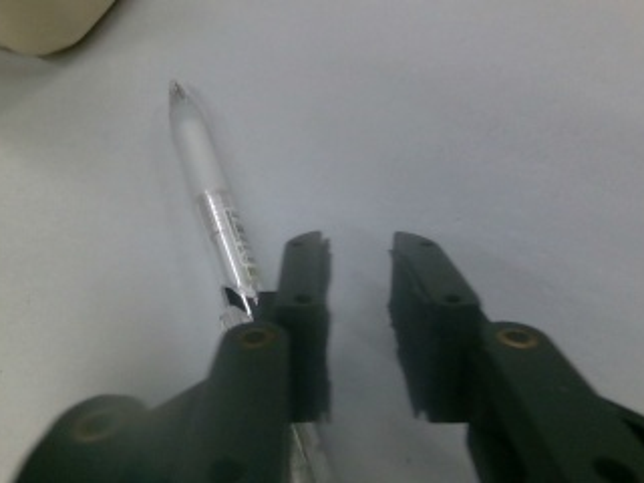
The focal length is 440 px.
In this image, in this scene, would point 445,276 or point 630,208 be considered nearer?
point 445,276

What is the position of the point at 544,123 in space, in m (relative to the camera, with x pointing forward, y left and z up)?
(0.144, -0.073, 0.039)

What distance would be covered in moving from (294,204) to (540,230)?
7.4 cm

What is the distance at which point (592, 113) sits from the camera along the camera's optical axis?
144mm

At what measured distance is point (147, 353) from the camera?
0.399 feet

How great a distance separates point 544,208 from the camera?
131mm

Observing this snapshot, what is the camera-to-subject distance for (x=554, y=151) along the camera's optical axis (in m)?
0.139

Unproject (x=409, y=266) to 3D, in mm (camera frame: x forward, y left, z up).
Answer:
(86, -17, -5)

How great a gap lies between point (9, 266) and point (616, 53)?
0.217 meters

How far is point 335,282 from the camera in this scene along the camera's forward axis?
12.6 cm

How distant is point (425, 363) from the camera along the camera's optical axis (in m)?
0.077

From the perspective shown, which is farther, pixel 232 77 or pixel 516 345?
pixel 232 77

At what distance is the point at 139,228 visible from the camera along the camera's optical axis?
0.454ft

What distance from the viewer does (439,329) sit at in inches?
2.85

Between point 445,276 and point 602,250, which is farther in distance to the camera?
point 602,250

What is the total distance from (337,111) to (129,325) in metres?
0.096

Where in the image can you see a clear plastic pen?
(214, 214)

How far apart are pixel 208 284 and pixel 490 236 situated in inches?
3.31
